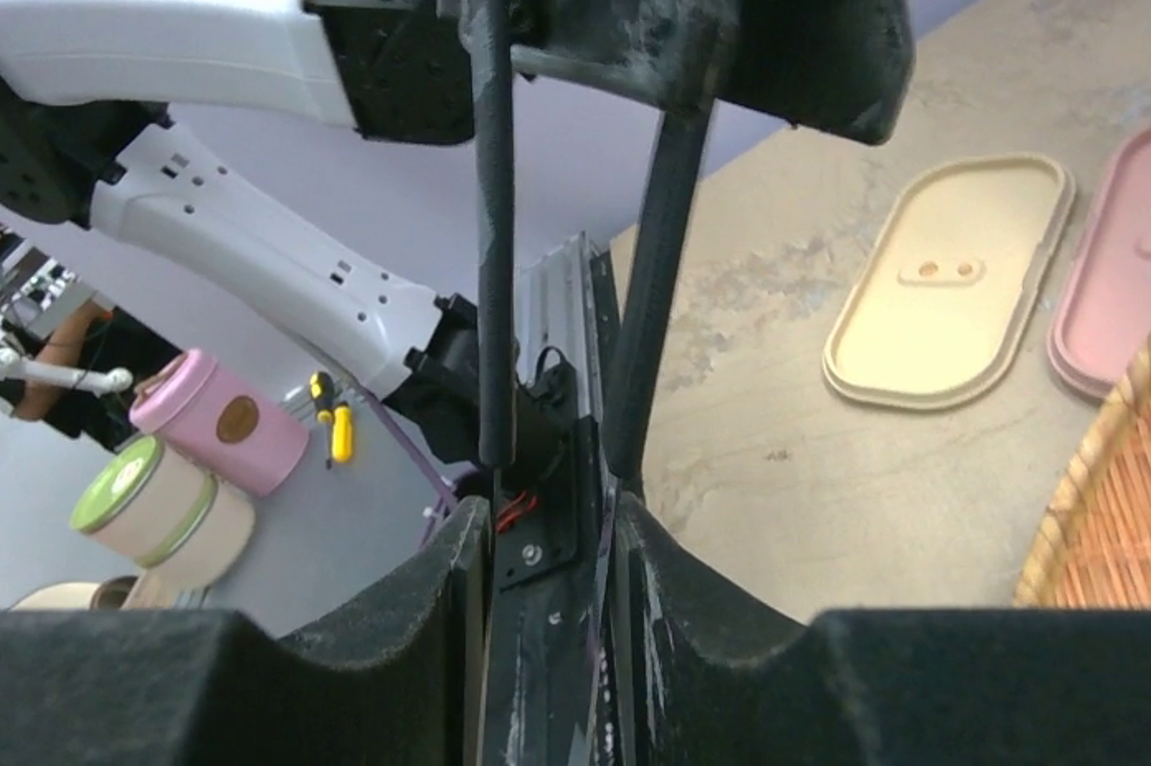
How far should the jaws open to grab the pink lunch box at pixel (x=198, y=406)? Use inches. It's about 3.8in across.
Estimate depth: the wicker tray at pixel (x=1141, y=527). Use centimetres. Around 26.6cm.
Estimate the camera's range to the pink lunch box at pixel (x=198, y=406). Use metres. Looks like 0.749m.
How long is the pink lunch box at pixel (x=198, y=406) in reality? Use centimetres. 17.7cm, roughly.
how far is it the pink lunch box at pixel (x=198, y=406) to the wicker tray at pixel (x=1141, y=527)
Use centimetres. Looks like 76.8cm.
